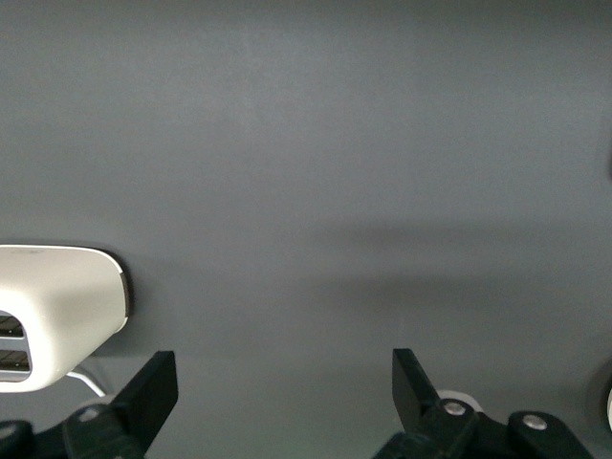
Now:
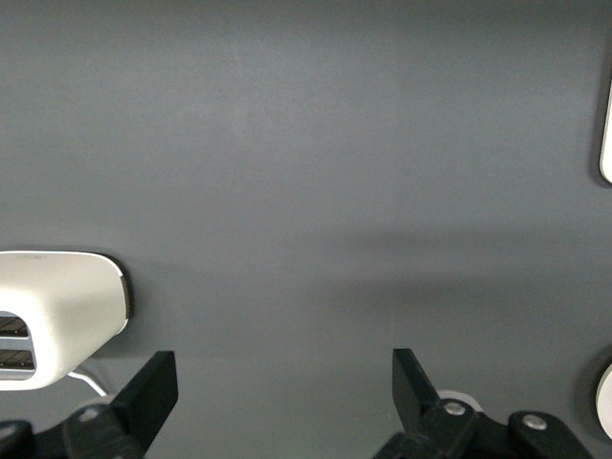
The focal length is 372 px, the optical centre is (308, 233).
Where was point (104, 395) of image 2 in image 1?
[103, 395]
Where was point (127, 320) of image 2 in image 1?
[127, 319]
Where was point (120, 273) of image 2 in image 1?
[120, 270]
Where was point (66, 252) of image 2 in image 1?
[63, 247]
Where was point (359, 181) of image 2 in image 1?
[371, 178]
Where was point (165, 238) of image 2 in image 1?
[168, 234]
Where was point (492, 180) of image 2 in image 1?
[509, 179]
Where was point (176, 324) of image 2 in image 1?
[177, 323]
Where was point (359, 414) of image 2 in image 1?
[364, 417]
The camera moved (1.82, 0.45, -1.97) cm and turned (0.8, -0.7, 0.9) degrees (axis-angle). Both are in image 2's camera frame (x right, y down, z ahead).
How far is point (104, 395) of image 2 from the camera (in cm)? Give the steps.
Same point in image 1: (103, 395)
Lens distortion: small
Without the rotation = (103, 395) rotated by (-0.8, 0.7, -0.9) degrees = (110, 403)
Shift in y = 403 − 395 = 8 px, too small to triangulate
Depth ≈ 61.3 cm
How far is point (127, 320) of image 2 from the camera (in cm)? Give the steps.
Same point in image 1: (127, 319)
Lens distortion: small
Without the rotation = (127, 319) rotated by (-0.8, 0.7, -0.9) degrees = (133, 327)
Shift in y = 327 − 320 = 7 px, too small to triangulate
Depth ≈ 58.1 cm
